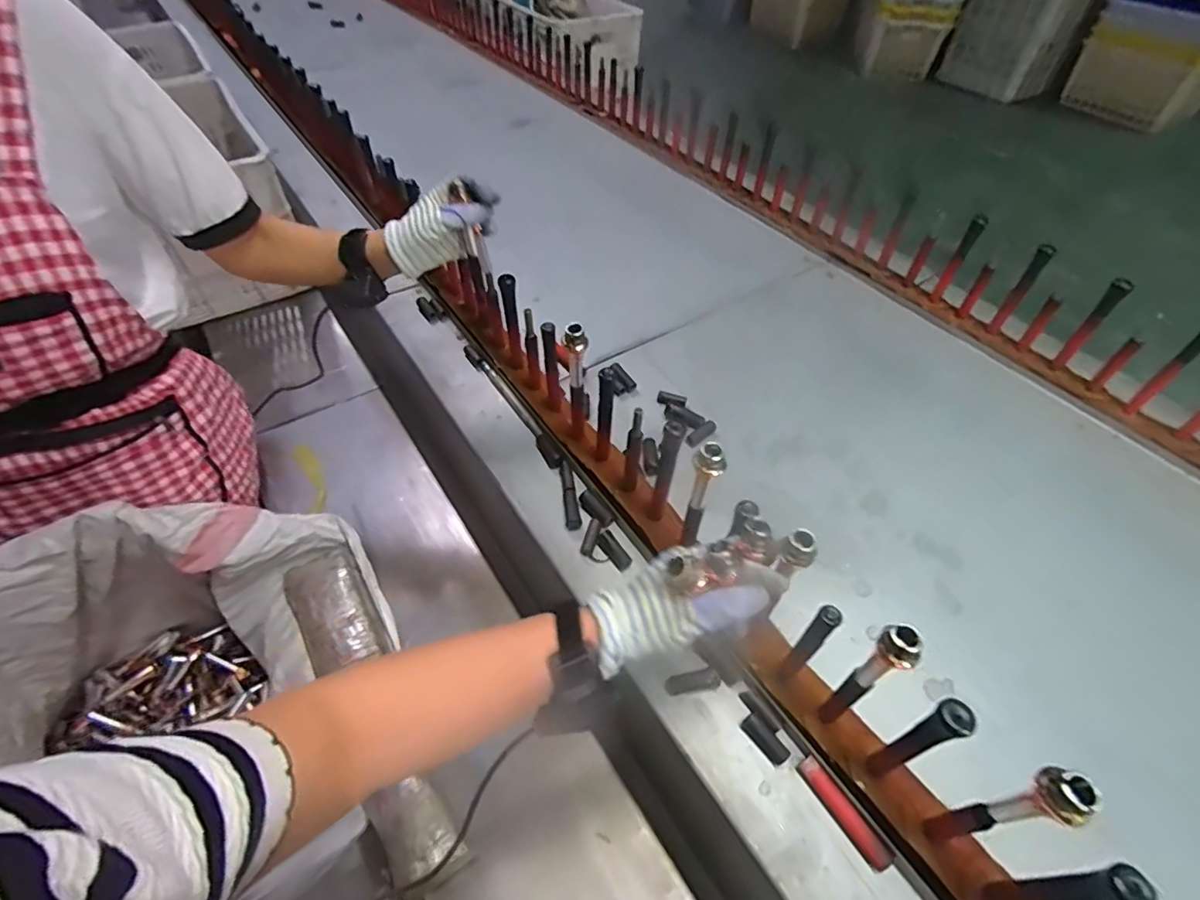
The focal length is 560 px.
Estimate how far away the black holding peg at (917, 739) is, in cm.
41.3
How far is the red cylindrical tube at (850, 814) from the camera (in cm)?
46.6
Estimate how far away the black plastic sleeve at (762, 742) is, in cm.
50.4
